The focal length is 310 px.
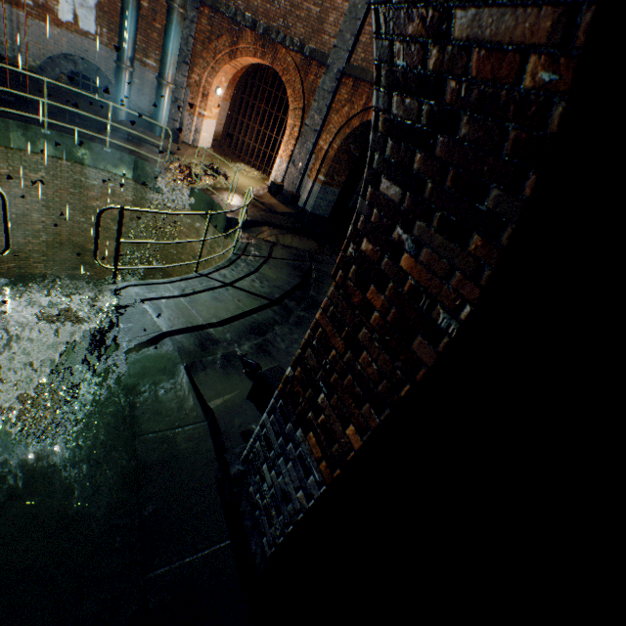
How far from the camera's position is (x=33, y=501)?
260 centimetres

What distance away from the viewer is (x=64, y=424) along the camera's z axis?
3.16 m

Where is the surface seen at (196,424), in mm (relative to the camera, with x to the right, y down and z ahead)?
(-1319, 1264, 3533)

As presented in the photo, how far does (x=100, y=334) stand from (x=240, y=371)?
2.07m

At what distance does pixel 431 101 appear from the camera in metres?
1.05

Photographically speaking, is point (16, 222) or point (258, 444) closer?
point (258, 444)

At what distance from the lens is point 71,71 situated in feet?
34.6

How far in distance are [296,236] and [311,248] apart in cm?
84

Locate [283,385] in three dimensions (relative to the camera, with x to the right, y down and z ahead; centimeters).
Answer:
(-23, 57, 245)

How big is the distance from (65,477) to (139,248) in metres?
10.5

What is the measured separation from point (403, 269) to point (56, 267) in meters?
13.8

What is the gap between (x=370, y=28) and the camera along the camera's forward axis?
30.4 ft

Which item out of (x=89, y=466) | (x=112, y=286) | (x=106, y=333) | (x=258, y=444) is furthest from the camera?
(x=112, y=286)

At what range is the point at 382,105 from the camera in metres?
1.29

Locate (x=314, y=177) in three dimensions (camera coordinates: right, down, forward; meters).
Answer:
(0.05, -4.84, 11.18)

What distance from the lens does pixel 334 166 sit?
36.0ft

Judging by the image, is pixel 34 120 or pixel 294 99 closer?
pixel 34 120

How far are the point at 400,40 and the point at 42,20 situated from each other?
47.6 feet

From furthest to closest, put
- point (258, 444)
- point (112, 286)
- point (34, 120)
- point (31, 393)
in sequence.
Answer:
1. point (34, 120)
2. point (112, 286)
3. point (31, 393)
4. point (258, 444)

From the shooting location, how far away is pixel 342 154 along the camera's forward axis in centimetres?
1077

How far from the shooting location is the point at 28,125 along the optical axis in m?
8.38

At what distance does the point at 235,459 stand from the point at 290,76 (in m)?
12.3

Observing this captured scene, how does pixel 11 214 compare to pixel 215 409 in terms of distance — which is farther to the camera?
pixel 11 214
